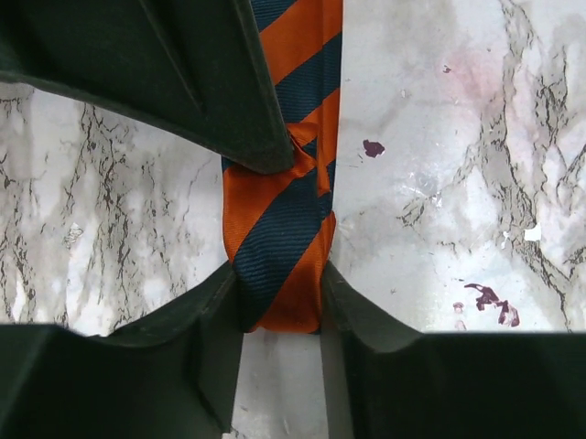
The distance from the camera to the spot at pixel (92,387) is 0.03 m.
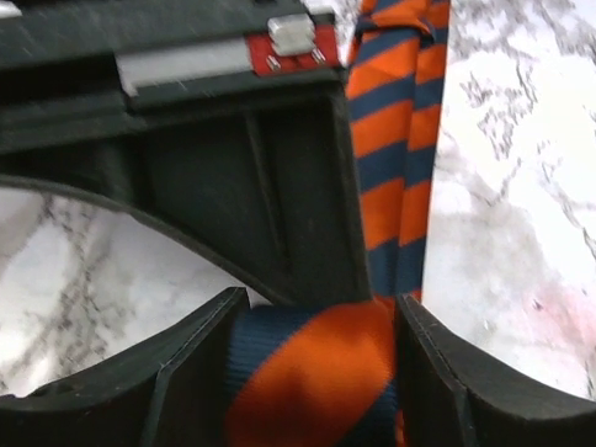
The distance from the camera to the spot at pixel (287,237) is 0.14 m.
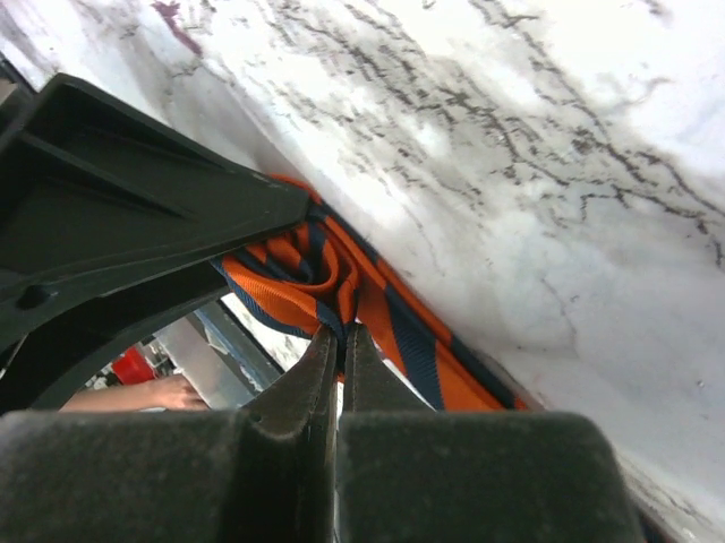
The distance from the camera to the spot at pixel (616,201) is 0.08 m.
